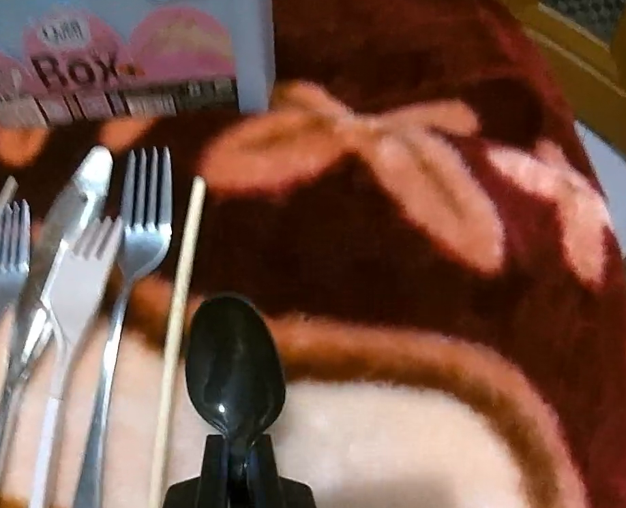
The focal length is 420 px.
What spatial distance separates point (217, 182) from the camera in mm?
188

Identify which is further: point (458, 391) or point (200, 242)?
point (200, 242)

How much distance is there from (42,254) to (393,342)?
0.519ft

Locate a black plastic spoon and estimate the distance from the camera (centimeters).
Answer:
(234, 374), 10.7 centimeters

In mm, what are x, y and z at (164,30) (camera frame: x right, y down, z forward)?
(-62, -108, 168)

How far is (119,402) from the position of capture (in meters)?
0.137

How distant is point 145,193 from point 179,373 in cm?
8.8

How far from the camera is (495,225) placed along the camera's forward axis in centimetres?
18.3

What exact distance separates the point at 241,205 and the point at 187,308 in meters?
0.052

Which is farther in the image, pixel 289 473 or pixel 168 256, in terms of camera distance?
pixel 168 256

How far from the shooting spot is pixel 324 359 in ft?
0.488

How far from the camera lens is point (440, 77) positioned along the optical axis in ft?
0.791

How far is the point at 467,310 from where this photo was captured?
0.162 meters

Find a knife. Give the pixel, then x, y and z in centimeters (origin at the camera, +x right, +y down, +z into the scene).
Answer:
[70, 224], at (-11.1, -1.8, 17.2)

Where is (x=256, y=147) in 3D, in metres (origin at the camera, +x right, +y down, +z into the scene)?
(-0.026, -0.053, 0.199)

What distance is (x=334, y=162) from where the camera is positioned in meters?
0.194

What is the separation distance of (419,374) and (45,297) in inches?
6.23

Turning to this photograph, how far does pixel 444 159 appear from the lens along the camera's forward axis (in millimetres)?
200
